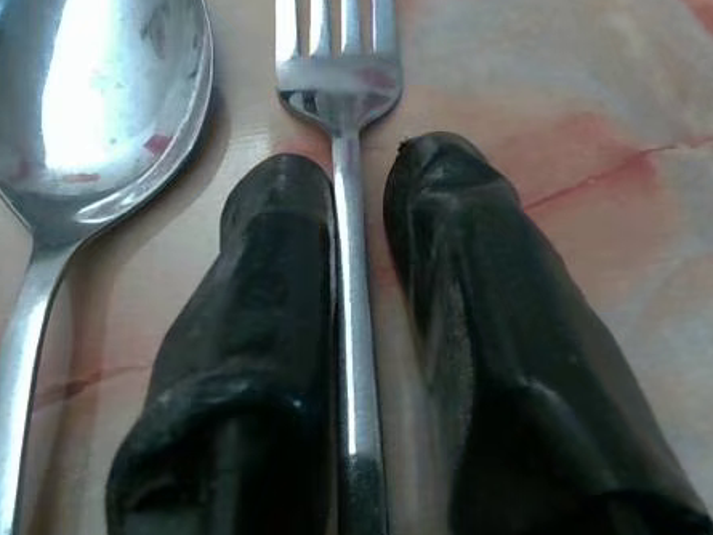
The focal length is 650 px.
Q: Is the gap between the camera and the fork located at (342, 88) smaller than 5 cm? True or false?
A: False.
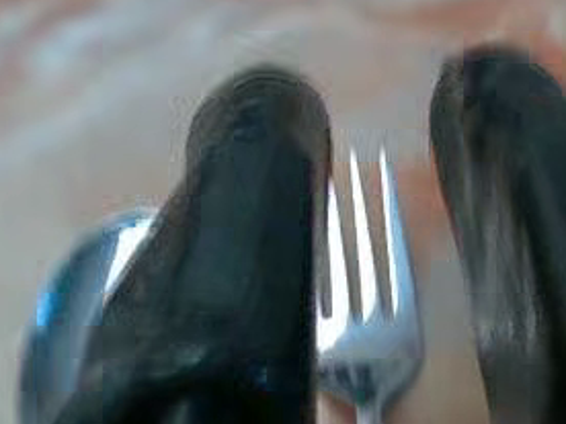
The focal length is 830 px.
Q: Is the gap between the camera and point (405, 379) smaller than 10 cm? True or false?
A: False.
